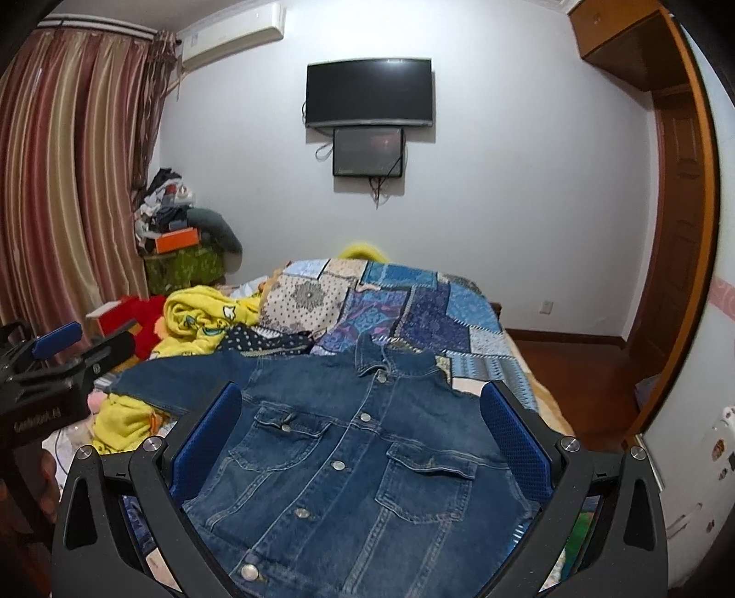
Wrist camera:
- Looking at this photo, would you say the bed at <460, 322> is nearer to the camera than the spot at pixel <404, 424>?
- no
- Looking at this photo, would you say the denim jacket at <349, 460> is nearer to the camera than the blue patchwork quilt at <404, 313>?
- yes
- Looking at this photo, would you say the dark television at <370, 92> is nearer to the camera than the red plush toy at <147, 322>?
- no
